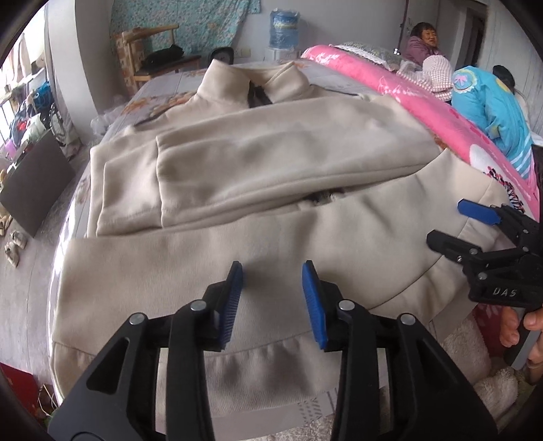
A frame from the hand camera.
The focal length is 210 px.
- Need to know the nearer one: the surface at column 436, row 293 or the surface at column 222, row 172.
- the surface at column 436, row 293
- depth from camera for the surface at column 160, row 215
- 13.6 cm
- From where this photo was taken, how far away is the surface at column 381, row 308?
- 11.3 cm
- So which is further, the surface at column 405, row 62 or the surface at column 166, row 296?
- the surface at column 405, row 62
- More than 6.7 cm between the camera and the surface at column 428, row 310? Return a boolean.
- true
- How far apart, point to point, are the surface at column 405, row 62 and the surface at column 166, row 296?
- 103.5 cm
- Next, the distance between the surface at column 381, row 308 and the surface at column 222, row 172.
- 16.5 cm
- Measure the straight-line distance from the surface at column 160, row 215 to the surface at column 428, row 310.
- 20.7 cm
